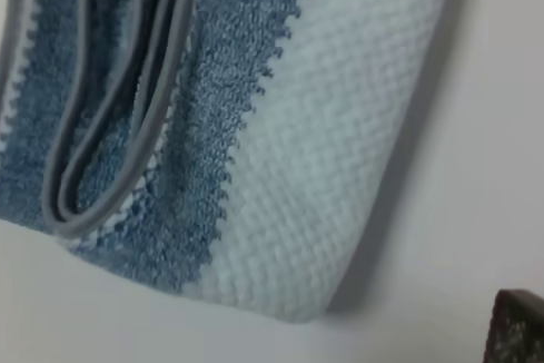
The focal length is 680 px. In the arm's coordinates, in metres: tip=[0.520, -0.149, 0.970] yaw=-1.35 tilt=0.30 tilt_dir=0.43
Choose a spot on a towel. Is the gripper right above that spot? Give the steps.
Towel: at (215, 105)
Going straight down, the gripper lands at: (223, 211)
Offset right in the image ≈ -0.004 m
Offset up in the image ≈ 0.041 m
Image right, in the arm's axes = (cos(yaw), sin(yaw)) = (cos(-1.35), sin(-1.35)) = (0.219, -0.976)
Image up, in the arm's axes = (-sin(yaw), cos(yaw)) = (0.976, 0.219)
Move = offset right * image right + offset up * image up = -0.004 * (0.219, -0.976) + 0.041 * (0.976, 0.219) = (0.039, 0.013) m
Target = tip + move = (0.520, -0.149) + (0.039, 0.013) = (0.559, -0.136) m
Length of the move = sqrt(0.039^2 + 0.013^2) = 0.041 m
Lined up (within 0.02 m)? 0.041 >= 0.02, so no
